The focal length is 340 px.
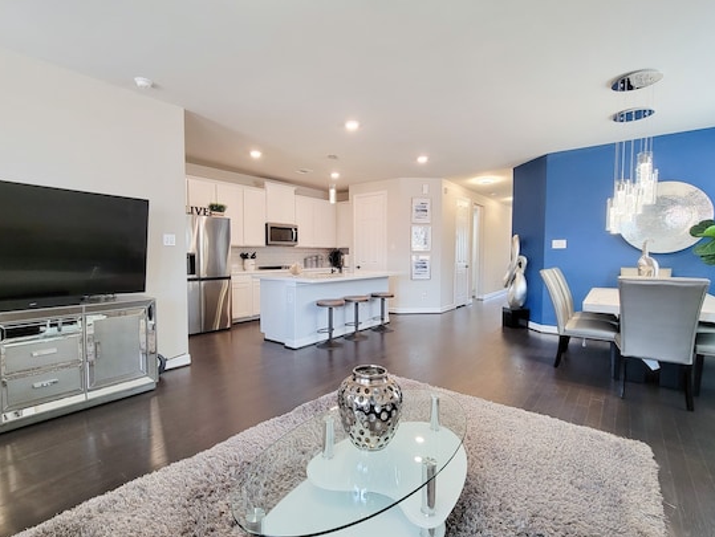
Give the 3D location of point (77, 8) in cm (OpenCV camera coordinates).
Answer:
(-168, -156, 198)

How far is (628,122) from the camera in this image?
3.93 metres

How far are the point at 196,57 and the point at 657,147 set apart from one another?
5.41m

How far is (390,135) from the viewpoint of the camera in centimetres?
428

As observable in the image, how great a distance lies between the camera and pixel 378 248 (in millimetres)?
7089

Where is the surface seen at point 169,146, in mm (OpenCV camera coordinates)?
(-1855, -1199, 3269)

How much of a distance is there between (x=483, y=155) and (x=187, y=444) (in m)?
5.18

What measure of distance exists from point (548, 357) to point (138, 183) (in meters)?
4.70

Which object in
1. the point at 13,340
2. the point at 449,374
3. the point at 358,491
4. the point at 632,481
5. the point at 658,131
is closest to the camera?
the point at 358,491

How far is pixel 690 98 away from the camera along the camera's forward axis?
11.0ft

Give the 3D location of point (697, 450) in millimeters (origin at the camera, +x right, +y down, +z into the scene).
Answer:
(2058, 1104, 2150)

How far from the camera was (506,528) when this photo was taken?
4.80ft

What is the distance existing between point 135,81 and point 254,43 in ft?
4.10

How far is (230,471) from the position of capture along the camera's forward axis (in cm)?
181

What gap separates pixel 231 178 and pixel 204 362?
3639mm

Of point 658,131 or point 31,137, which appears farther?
point 658,131

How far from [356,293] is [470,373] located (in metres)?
2.25

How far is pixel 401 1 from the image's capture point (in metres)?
1.99

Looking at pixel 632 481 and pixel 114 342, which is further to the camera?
pixel 114 342

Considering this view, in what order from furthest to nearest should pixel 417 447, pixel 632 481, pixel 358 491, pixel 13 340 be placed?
pixel 13 340 > pixel 632 481 > pixel 417 447 > pixel 358 491

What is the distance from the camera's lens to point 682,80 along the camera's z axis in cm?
297

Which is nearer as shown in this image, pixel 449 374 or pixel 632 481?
pixel 632 481

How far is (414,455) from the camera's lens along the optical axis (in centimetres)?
141
